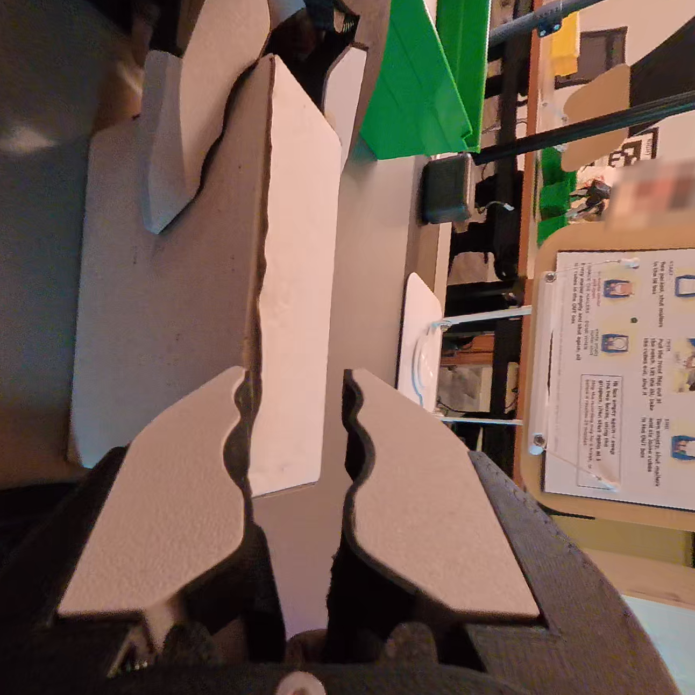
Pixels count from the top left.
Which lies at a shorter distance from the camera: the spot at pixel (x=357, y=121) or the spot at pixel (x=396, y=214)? The spot at pixel (x=357, y=121).
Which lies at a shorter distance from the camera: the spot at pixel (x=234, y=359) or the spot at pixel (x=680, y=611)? The spot at pixel (x=234, y=359).
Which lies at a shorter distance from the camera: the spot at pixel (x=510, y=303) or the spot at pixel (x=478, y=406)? The spot at pixel (x=510, y=303).
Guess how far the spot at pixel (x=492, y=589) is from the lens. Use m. 0.065 m.
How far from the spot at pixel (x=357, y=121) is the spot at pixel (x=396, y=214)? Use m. 0.341 m.
